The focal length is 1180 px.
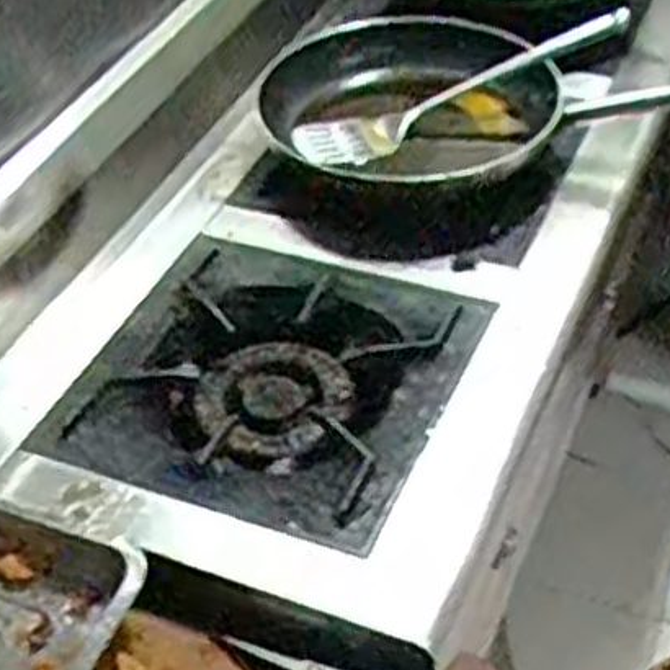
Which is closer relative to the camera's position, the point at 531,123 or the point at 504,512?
the point at 504,512

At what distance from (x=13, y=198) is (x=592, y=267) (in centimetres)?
51.5

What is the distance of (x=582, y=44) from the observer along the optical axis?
119.0 cm

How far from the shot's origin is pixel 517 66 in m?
1.195

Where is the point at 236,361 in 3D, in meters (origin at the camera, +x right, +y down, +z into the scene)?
(-0.086, 0.023, 1.016)

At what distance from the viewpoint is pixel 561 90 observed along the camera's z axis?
1197 mm

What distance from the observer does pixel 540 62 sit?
3.913 feet

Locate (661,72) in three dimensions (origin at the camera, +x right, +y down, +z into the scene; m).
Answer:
(0.375, -0.302, 1.359)

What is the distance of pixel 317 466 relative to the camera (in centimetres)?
89.7

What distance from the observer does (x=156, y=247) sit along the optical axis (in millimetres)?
1094

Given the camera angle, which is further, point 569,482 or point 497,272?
point 569,482

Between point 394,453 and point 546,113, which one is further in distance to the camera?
point 546,113

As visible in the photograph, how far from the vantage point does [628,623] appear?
1704 mm

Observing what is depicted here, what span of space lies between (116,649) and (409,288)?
1.341 ft

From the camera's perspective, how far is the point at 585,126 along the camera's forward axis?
3.847ft

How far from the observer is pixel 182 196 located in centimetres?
114.7

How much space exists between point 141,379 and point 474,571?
320mm

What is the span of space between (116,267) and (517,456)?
15.70 inches

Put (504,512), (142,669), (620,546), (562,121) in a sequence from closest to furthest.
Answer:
(142,669) → (504,512) → (562,121) → (620,546)

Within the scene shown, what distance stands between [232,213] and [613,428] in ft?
3.271

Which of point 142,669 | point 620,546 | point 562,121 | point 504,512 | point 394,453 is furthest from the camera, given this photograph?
point 620,546

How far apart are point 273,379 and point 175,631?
25.2 cm

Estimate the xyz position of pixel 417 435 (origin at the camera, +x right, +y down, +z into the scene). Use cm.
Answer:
(6.3, 7.7, 89.8)
